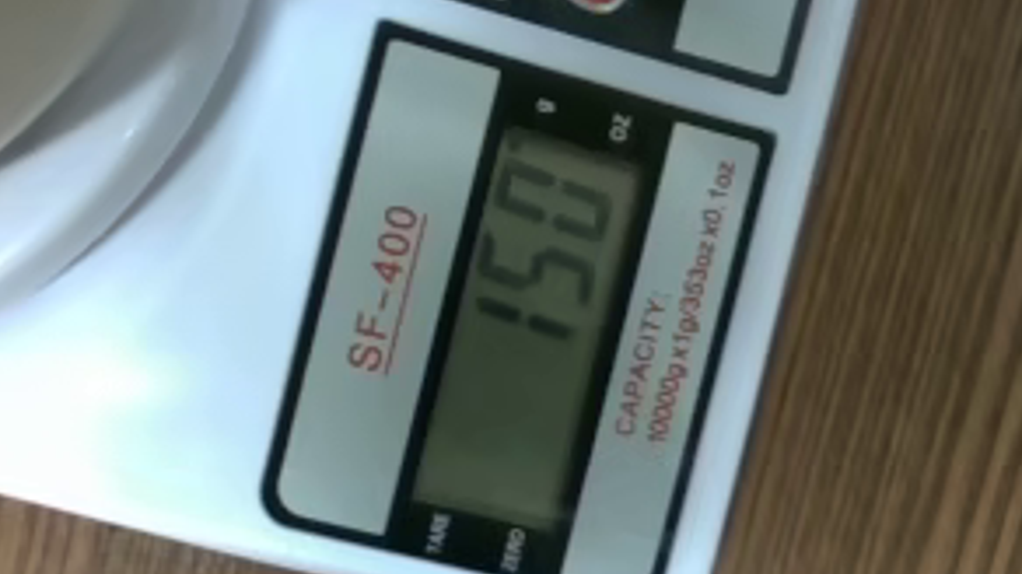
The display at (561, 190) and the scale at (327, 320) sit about 3.6 centimetres from each other.
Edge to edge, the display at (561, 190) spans 2.0 centimetres.
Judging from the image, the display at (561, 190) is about 5.1 centimetres long.
